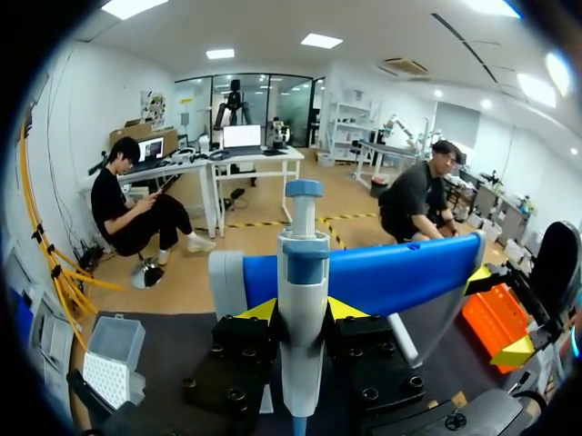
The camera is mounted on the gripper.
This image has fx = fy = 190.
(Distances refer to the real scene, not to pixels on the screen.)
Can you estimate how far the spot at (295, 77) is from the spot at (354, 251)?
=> 5.93 m
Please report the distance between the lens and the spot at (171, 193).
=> 2.50 m
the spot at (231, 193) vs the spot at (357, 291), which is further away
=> The spot at (231, 193)
